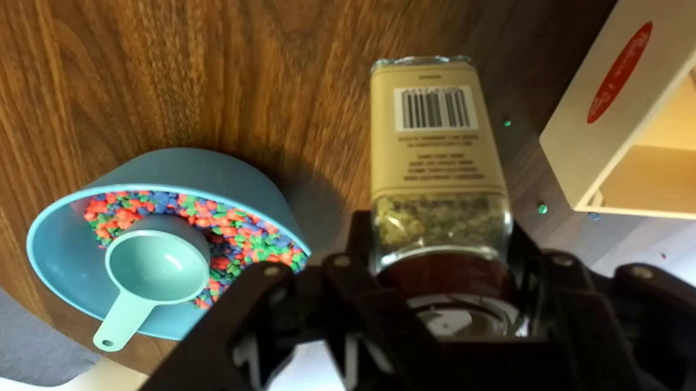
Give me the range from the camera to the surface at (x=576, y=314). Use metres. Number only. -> 0.095
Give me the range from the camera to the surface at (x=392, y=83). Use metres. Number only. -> 0.167
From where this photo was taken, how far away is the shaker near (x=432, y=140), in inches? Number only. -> 5.9
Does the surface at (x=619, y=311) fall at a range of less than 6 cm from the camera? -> No
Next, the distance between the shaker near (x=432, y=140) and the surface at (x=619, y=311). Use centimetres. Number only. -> 7.2
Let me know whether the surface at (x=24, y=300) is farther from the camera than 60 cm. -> No
